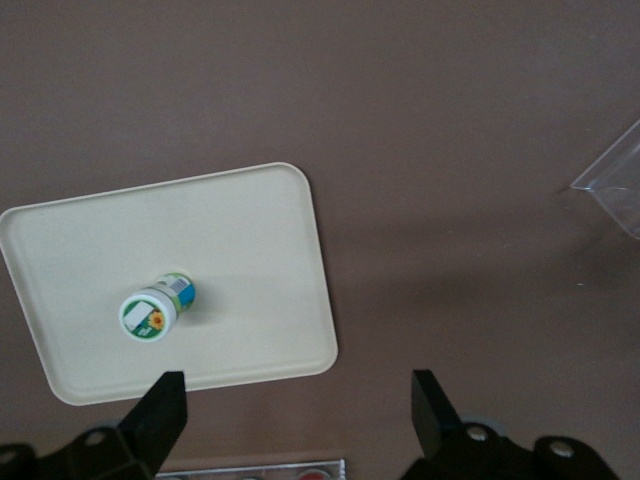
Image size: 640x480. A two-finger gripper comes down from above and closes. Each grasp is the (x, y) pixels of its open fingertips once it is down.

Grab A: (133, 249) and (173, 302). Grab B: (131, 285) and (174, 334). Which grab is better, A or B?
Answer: B

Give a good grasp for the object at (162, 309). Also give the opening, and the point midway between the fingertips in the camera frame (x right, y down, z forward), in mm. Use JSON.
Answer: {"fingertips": [[132, 283], [180, 331]], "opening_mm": 75, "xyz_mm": [-188, 76, 429]}

